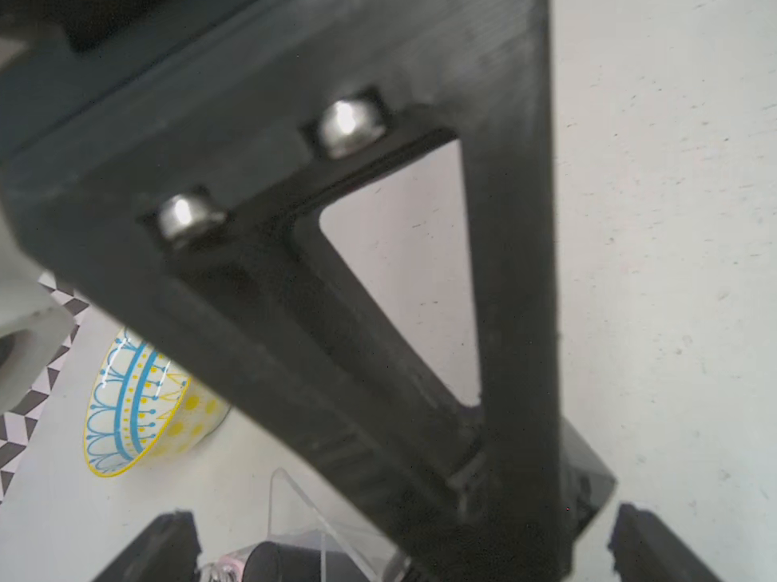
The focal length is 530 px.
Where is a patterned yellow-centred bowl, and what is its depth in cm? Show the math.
Pixel: (129, 413)
Opposite edges: (93, 388), (183, 452)
Apparent size = sqrt((183 - 93)^2 + (452 - 388)^2) = 110 px
Actual size: about 7.6 cm
Distance = focal length * actual size / apparent size = 530 * 7.6 / 110 = 36.6 cm
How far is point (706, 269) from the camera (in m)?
0.206
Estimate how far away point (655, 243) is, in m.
0.222
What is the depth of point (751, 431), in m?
0.176
